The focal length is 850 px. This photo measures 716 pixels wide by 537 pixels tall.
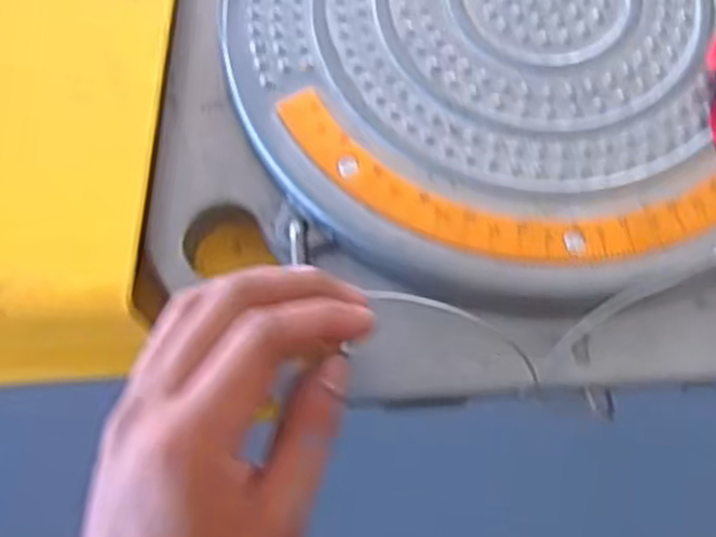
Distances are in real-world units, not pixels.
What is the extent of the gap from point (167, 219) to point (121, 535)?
156 mm

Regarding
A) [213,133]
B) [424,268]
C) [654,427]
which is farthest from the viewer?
[654,427]

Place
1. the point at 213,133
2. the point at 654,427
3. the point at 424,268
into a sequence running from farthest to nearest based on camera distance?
the point at 654,427
the point at 213,133
the point at 424,268

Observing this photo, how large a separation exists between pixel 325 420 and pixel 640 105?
0.21 meters

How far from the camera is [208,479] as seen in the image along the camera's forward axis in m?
0.30

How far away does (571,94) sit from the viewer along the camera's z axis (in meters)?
0.41

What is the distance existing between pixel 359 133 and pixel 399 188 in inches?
1.42

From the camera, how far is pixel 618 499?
1353 mm

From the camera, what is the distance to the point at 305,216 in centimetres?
40.8

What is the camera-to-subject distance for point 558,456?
136.8 centimetres

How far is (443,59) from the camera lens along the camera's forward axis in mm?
423

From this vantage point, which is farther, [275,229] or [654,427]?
[654,427]

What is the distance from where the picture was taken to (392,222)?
0.39m

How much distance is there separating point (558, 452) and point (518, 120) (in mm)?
1051

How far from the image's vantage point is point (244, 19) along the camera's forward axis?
440mm

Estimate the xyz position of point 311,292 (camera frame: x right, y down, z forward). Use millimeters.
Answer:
(-16, 8, 340)

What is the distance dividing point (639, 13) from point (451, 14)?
101 millimetres

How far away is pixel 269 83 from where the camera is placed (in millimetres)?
425

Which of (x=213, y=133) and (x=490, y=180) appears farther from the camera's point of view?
(x=213, y=133)

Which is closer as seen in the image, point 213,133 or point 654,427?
point 213,133

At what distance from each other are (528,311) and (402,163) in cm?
9.1

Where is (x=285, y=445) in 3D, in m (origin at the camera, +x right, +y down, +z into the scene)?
(-0.024, 0.061, 0.331)

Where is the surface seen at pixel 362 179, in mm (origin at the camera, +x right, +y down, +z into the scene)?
(3, -42, 403)
